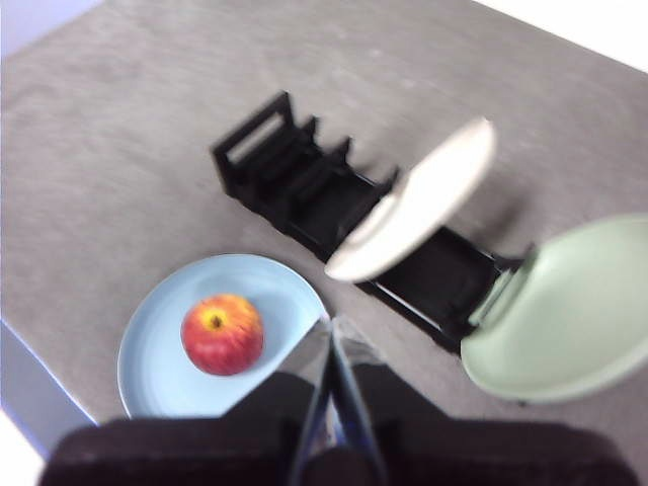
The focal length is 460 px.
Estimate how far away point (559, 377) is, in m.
0.327
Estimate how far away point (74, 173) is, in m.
0.562
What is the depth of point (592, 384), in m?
0.297
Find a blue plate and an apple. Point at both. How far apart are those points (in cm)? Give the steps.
Blue plate: at (160, 384), depth ≈ 43.1 cm
Apple: at (221, 333), depth ≈ 39.1 cm
Offset across the image ≈ 8.6 cm
Depth offset = 43.1 - 39.1 = 4.0 cm
Total distance = √(offset across the image² + depth offset²) = √(8.6² + 4.0²) = 9.5 cm
